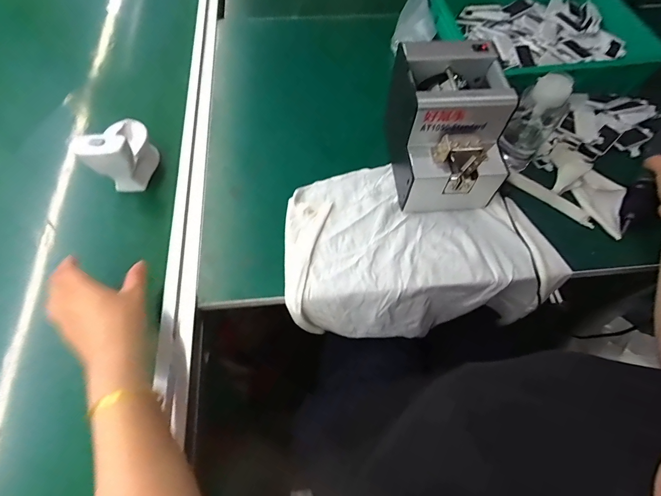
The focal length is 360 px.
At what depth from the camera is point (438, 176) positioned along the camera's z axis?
17.74 inches

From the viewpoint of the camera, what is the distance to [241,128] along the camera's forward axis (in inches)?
40.10

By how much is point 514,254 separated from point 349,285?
0.229 metres

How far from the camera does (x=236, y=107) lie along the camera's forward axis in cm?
97.1

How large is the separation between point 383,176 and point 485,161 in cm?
14.3

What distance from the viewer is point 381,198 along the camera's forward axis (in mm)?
522

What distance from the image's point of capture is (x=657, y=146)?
21.88 inches

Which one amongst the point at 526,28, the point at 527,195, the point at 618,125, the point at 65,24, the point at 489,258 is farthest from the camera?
the point at 65,24

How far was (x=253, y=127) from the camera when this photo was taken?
101.7cm

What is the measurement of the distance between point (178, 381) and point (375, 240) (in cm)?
29.9

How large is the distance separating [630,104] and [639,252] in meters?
0.262

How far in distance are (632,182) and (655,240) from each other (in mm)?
91

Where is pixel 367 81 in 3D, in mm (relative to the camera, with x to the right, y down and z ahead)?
(85, -379, 814)

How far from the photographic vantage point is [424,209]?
51.4 cm

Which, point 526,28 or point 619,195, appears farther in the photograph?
point 526,28

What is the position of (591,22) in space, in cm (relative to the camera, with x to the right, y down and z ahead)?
(48.6, -42.0, 66.7)

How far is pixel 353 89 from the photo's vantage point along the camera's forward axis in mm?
852

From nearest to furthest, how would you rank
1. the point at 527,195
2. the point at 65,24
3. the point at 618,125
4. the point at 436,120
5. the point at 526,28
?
the point at 436,120, the point at 527,195, the point at 618,125, the point at 526,28, the point at 65,24

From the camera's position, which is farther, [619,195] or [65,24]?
[65,24]

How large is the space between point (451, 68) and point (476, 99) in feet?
0.235

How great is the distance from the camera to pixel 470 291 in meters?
0.498

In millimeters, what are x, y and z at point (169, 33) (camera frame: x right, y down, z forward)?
(-322, -428, 715)

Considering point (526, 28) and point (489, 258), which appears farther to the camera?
point (526, 28)
